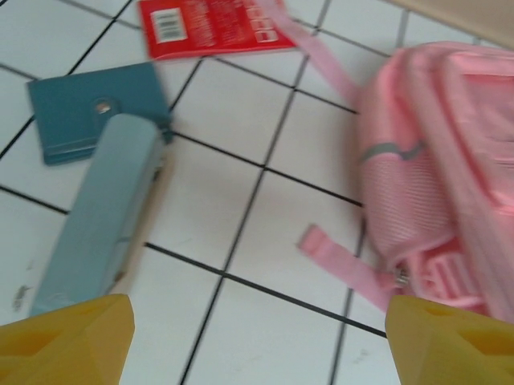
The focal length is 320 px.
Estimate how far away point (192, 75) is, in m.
0.311
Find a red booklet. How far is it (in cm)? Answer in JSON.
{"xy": [213, 23], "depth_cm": 33.2}
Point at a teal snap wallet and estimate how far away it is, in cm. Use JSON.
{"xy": [92, 108], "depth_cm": 26.1}
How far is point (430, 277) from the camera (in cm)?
21.8
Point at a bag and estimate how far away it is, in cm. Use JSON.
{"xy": [450, 160], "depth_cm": 22.9}
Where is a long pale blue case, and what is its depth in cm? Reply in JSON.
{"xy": [100, 216], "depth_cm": 18.7}
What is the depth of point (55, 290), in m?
0.173
